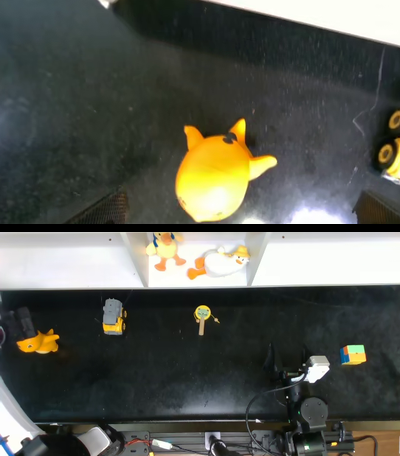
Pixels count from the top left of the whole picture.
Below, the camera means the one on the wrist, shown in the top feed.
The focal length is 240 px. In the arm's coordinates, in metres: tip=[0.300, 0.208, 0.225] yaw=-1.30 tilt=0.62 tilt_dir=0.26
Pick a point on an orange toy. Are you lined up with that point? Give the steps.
Orange toy: pixel (216, 178)
Where the gripper would land if it went straight down: (233, 195)
Offset right in the image ≈ -0.013 m
Offset up in the image ≈ 0.013 m
Image right, in the arm's axes = (cos(yaw), sin(yaw)) = (cos(-1.30), sin(-1.30)) = (0.267, -0.964)
Image up, in the arm's axes = (-sin(yaw), cos(yaw)) = (0.964, 0.267)
Move = offset right × image right + offset up × image up = -0.013 × (0.267, -0.964) + 0.013 × (0.964, 0.267) = (0.009, 0.016) m
Goal = tip + move = (0.300, 0.208) + (0.009, 0.016) = (0.309, 0.224) m
Length of the move = √(0.009² + 0.016²) = 0.018 m
Lined up (within 0.02 m)? 0.018 < 0.02, so yes
